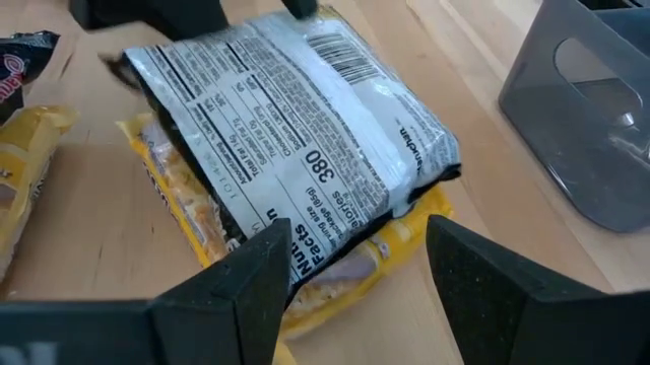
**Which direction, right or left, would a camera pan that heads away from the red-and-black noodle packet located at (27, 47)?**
right

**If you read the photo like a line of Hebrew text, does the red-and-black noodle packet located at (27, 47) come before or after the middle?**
after

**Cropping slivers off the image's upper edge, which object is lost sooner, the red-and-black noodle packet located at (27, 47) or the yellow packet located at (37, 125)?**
the red-and-black noodle packet

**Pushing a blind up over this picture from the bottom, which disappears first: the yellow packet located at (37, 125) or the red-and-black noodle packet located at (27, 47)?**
the yellow packet

